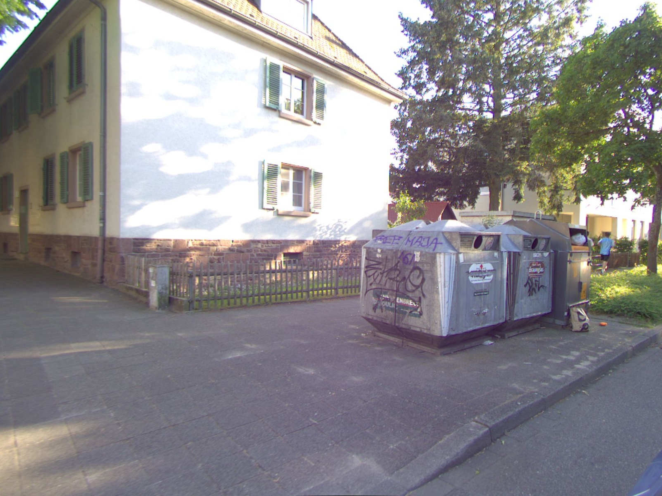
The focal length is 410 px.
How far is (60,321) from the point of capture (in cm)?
604

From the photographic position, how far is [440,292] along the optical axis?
190 inches

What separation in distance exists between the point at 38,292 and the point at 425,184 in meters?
25.8

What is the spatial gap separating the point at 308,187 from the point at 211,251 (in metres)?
3.88

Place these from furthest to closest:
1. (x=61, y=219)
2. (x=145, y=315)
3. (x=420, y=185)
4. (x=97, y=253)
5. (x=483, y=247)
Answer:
(x=420, y=185), (x=61, y=219), (x=97, y=253), (x=145, y=315), (x=483, y=247)

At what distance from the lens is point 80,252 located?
11.1 meters

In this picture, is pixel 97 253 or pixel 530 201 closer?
pixel 97 253

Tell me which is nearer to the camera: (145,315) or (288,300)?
(145,315)

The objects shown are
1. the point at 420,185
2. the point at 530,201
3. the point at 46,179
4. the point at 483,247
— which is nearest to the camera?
the point at 483,247

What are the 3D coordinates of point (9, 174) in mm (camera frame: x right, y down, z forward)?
(-12154, -2682, 16098)

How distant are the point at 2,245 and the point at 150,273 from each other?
14494 mm

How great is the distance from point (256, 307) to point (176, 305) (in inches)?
53.3

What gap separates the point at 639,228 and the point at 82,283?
46311mm

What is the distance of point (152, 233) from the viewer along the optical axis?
31.4 ft

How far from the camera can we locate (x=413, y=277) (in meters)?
5.09

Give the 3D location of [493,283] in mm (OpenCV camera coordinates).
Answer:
(2132, 450, 5302)

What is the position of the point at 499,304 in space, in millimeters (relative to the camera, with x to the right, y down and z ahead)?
(2271, 731, 5450)

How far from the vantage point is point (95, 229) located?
10093mm

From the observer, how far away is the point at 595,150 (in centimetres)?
1395

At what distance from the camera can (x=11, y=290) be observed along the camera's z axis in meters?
8.32

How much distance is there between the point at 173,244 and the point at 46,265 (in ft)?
18.4

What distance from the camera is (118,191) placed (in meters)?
9.12

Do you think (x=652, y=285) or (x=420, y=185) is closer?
(x=652, y=285)
